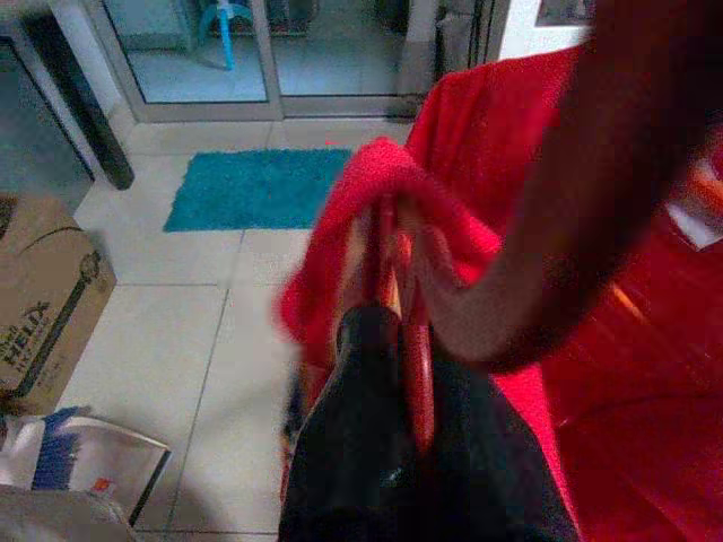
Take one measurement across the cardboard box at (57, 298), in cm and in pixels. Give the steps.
Physical size ~ 38.8 cm
Endpoints: (57, 199), (57, 403)
Apparent size = 403 - 199 = 204 px
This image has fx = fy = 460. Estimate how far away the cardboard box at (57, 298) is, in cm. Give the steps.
Depth = focal length * physical size / apparent size = 460 * 38.8 / 204 = 87.5 cm
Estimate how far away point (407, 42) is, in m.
1.095
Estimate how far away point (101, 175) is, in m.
1.239
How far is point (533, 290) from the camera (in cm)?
6.1
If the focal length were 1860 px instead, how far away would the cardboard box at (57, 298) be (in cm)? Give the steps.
Depth = focal length * physical size / apparent size = 1860 * 38.8 / 204 = 353.8 cm
